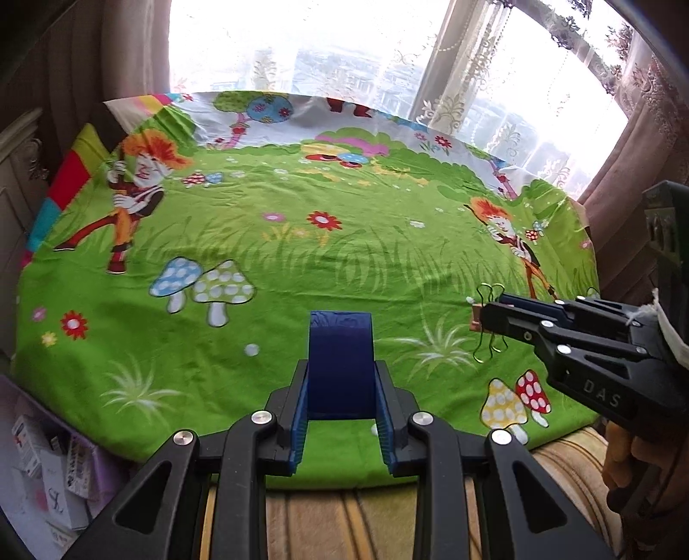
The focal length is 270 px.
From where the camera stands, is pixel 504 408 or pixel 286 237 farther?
pixel 286 237

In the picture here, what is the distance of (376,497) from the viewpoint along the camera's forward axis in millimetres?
140

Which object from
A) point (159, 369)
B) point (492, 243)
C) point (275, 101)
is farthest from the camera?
point (275, 101)

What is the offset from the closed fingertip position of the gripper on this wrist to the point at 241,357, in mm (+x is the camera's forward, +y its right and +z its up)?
(57, -74, -11)

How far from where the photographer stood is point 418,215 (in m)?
0.350

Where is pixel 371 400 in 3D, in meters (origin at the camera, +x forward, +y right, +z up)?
(0.105, 0.013, -0.043)

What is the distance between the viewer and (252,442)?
2.61 inches

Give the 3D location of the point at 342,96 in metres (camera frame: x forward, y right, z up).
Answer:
(0.480, 0.006, 0.460)

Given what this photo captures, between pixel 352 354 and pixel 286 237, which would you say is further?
pixel 286 237

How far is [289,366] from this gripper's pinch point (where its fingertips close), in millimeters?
76

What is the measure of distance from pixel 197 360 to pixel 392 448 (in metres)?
0.164

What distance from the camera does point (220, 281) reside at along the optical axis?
0.221 m

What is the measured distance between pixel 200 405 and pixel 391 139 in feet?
1.832

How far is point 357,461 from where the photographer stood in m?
0.160

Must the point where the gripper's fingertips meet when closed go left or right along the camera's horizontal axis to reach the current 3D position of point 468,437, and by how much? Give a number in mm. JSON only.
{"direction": "right", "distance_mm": 41}

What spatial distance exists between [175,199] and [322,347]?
30.0 centimetres

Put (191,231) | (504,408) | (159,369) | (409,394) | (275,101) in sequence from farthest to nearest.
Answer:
(275,101) > (191,231) > (504,408) > (159,369) > (409,394)

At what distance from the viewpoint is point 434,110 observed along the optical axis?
49.9 cm

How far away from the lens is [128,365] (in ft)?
0.516

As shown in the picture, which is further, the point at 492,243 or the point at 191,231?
the point at 492,243

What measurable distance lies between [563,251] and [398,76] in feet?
1.746

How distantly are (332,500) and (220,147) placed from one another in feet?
1.647

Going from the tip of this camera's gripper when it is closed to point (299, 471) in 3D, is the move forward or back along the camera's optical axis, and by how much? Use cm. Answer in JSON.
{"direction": "forward", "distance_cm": 1.9}

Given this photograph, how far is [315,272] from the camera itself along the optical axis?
0.250m

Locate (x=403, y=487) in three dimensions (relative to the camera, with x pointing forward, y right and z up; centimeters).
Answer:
(15.0, 4.5, -13.5)

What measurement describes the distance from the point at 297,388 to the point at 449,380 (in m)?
0.167

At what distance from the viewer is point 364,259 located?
27.3 centimetres
